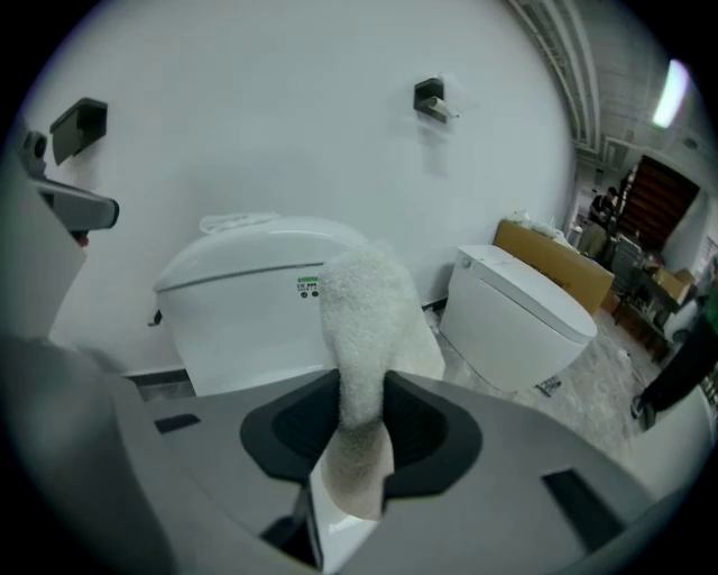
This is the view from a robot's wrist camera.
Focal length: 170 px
Input: Is the cloth at (361, 338) or the toilet tank at (248, 304) the nearer one?
Output: The cloth.
Input: how far away is the spot at pixel (512, 213) from the camera in this shot
(Unit: m)
Output: 0.936 metres.
Input: Checking: how far is the toilet tank at (248, 304) from the cloth at (361, 338)? (Unit: m)
Output: 0.214 metres.
Input: Is the spot at pixel (256, 282) nearer the camera than the spot at pixel (435, 256), or is it the reverse?
Output: The spot at pixel (256, 282).
Input: Guess how far the spot at pixel (420, 363) is from the lens. (Unit: m)
Output: 0.112 metres.
Input: Tell me which of the spot at pixel (283, 330) and the spot at pixel (291, 230) sits nearer to the lens.
Output: The spot at pixel (291, 230).
Input: Distance of the spot at pixel (281, 220) from the lens? (Unit: m)
Output: 0.223 metres.
